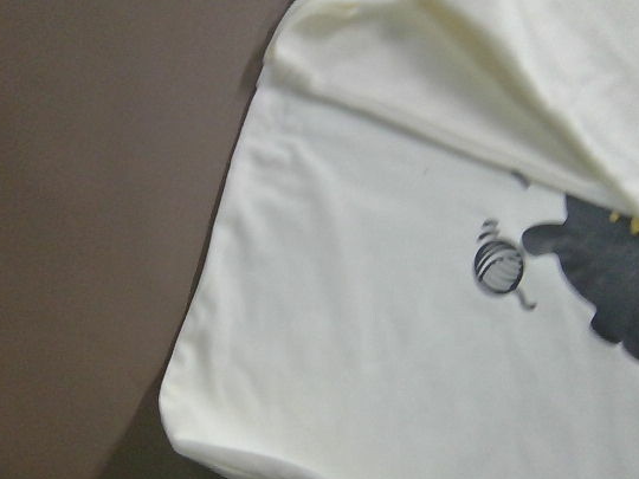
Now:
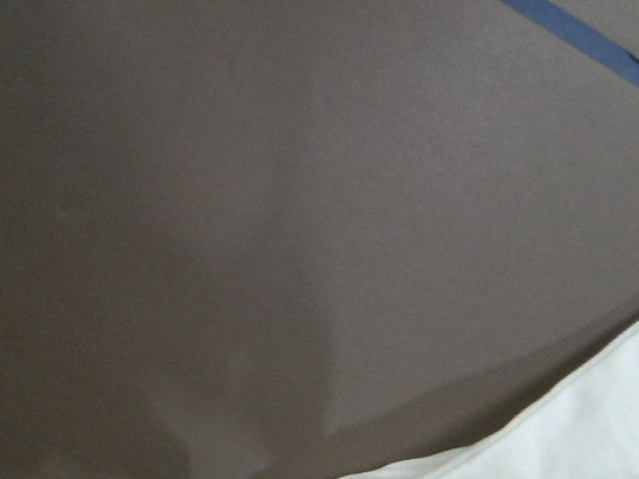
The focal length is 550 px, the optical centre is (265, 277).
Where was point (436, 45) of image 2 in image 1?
out of view
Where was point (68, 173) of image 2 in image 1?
out of view
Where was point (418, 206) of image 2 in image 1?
out of view
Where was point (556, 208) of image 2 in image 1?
out of view
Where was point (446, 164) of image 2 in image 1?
out of view
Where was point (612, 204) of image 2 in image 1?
out of view
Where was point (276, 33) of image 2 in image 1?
out of view
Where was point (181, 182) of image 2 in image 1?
out of view
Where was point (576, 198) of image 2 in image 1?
out of view
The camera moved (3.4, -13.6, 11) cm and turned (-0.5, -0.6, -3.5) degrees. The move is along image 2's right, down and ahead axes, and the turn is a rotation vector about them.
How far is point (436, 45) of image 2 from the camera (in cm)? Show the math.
Match in image 1: out of view, so can't triangulate
Depth by eye ≈ 18.7 cm
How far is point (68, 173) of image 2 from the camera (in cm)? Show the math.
Match in image 1: out of view, so can't triangulate
Depth by eye ≈ 16.4 cm
